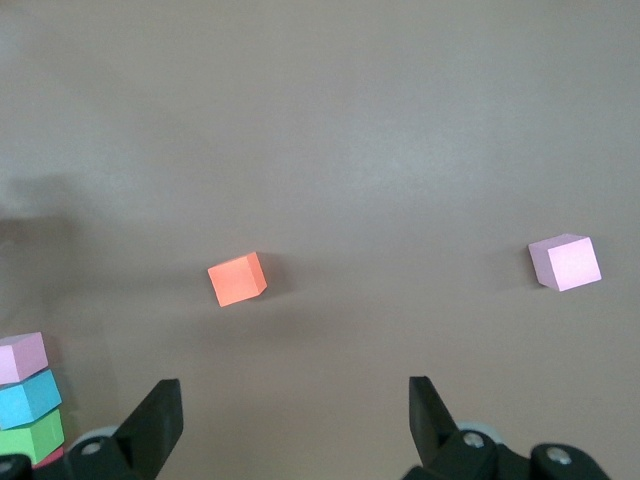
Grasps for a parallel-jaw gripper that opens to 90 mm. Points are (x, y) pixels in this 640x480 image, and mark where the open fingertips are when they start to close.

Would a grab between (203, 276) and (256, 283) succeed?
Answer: No

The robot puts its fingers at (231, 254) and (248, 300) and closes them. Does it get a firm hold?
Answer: Yes

